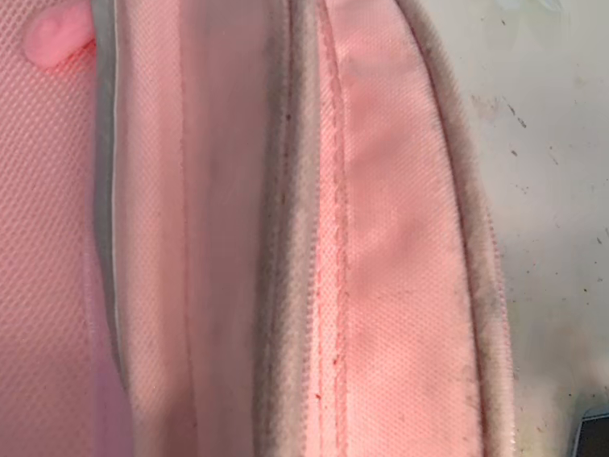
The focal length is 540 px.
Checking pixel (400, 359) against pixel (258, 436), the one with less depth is pixel (258, 436).
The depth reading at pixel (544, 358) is 13.9 inches.
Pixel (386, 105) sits 4.9 inches from the camera.
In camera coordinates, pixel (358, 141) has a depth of 4.8 inches.
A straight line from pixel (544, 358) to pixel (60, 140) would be 12.5 inches long.
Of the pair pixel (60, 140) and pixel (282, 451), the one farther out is pixel (60, 140).
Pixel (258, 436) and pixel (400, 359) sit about 1.5 inches from each other.
